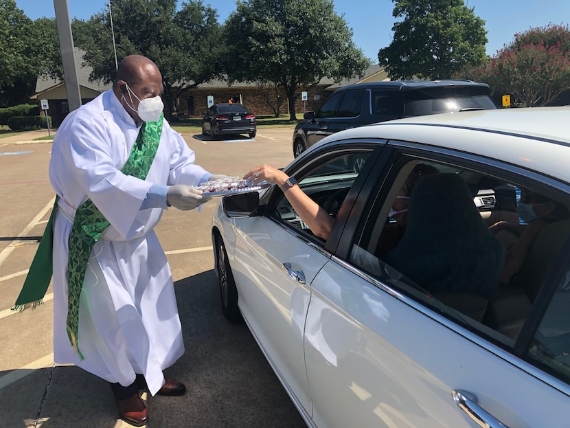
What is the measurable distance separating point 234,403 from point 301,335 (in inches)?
37.5

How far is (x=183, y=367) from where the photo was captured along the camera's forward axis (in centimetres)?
286

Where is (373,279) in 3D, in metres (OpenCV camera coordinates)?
(0.33, 0.24, 1.58)

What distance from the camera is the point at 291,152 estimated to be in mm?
14016

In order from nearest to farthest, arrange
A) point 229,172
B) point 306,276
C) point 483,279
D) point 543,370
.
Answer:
point 543,370 → point 483,279 → point 306,276 → point 229,172

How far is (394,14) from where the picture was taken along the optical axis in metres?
39.3

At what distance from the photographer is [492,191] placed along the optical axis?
105 inches

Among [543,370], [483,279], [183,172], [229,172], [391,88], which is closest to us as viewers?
[543,370]

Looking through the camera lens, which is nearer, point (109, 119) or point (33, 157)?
point (109, 119)

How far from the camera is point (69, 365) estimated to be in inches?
116

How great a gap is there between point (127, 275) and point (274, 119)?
1397 inches

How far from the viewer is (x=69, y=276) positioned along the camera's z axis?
2.21 m

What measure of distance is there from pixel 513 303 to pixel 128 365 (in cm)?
193

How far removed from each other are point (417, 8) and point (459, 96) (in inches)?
1446

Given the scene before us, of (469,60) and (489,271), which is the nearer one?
(489,271)

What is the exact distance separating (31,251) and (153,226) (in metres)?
3.76

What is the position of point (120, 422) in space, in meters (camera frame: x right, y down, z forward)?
(-0.92, 1.17, 2.39)

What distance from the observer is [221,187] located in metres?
2.07

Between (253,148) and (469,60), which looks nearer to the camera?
(253,148)

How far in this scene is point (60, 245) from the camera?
7.30ft

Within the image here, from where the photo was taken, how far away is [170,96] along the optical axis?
3738 cm

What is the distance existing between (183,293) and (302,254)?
2254 millimetres

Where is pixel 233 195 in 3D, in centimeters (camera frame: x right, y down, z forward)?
(-29, -10, 238)
